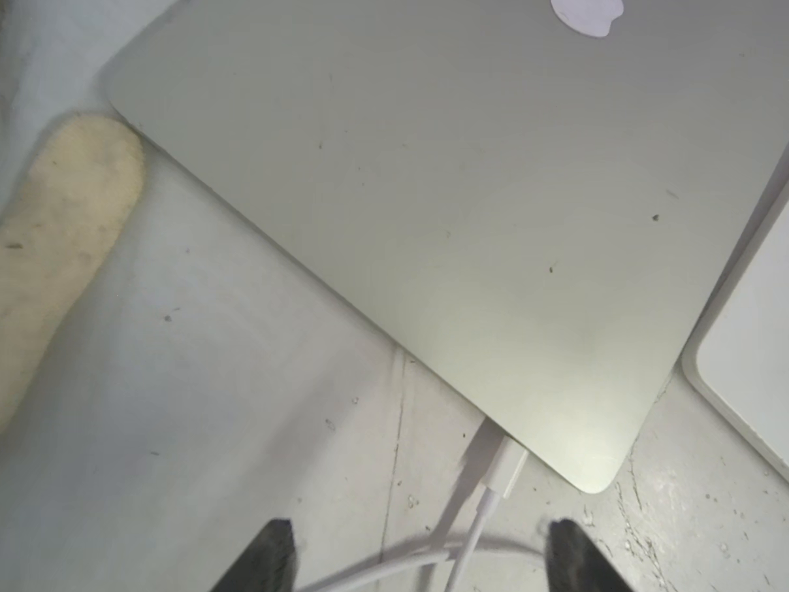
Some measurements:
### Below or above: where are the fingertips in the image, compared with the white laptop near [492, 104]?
below

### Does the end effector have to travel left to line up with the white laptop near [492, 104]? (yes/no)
no

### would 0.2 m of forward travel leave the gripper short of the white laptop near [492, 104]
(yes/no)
no

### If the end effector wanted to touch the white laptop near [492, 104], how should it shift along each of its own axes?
right: 0.025 m; up: 0.073 m; forward: 0.125 m

